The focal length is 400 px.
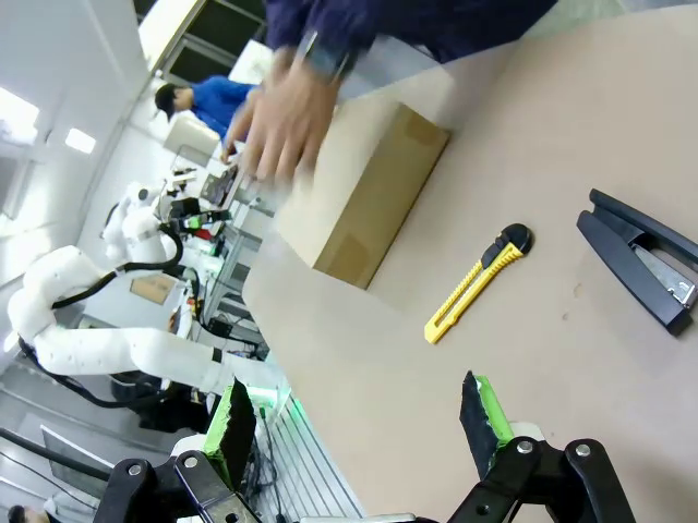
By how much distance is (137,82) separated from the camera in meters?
4.541

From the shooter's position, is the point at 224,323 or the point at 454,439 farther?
the point at 224,323

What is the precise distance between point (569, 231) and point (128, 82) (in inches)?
214.60

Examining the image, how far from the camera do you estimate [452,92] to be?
0.549 meters

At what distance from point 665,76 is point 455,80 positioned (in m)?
0.359

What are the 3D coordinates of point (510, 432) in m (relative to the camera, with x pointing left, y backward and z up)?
(-0.048, -0.104, -0.047)

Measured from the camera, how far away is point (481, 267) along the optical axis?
0.366 metres

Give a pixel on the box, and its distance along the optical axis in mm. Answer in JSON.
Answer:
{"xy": [366, 196], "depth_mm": 500}

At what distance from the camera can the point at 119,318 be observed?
5.194 meters

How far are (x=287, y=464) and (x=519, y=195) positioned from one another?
2.490 feet

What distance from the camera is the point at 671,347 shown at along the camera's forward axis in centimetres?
19.3

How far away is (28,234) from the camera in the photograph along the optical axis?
9.744ft

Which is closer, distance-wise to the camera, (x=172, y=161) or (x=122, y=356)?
(x=122, y=356)

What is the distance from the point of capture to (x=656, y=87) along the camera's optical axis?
0.245 metres

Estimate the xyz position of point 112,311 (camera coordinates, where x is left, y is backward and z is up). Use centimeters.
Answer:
(348.6, -513.5, -57.7)

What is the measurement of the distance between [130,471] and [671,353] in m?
0.286

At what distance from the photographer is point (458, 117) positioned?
510 mm

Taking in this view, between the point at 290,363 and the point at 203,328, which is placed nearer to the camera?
the point at 290,363
